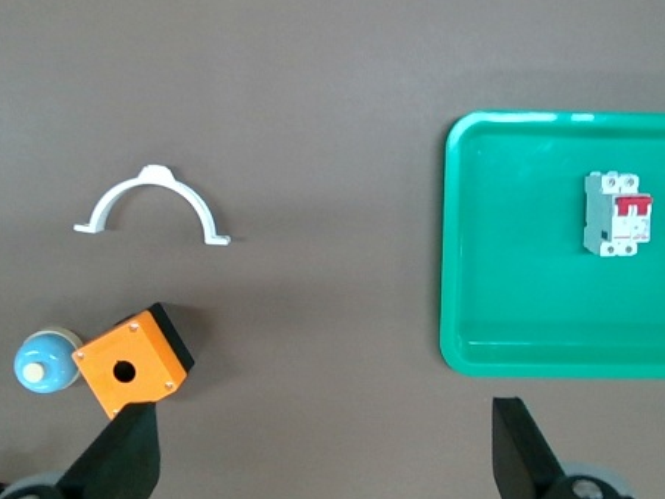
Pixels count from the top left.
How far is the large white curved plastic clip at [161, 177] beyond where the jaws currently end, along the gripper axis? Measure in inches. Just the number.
15.9
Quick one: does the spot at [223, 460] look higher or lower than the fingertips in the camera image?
lower
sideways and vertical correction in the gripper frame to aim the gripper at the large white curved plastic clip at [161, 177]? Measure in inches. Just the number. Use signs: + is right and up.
(-7.2, 1.5)
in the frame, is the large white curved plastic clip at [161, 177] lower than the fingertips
no
